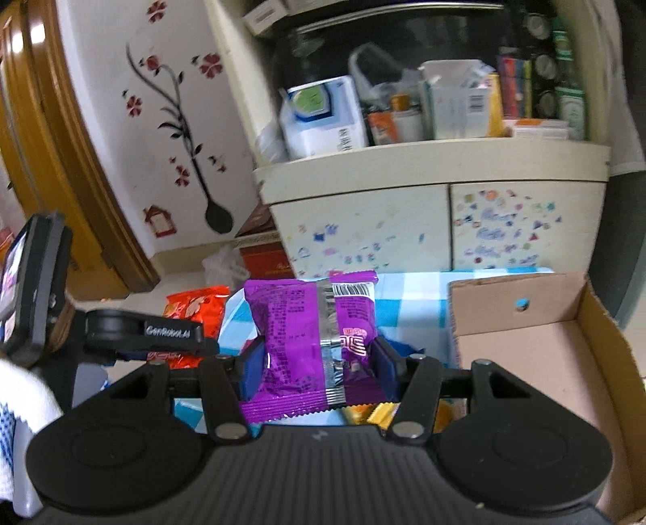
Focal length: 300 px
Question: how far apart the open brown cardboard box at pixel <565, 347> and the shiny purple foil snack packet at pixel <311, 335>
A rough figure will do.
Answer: 317 mm

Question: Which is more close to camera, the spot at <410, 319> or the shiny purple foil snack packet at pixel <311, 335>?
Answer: The shiny purple foil snack packet at pixel <311, 335>

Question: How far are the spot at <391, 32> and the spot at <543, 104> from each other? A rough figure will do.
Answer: 256 mm

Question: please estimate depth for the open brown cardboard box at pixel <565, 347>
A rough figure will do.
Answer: 253 mm

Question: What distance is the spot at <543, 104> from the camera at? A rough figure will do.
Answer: 306 mm

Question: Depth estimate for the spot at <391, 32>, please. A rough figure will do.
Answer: 340 mm

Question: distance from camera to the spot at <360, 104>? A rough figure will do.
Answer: 401 mm

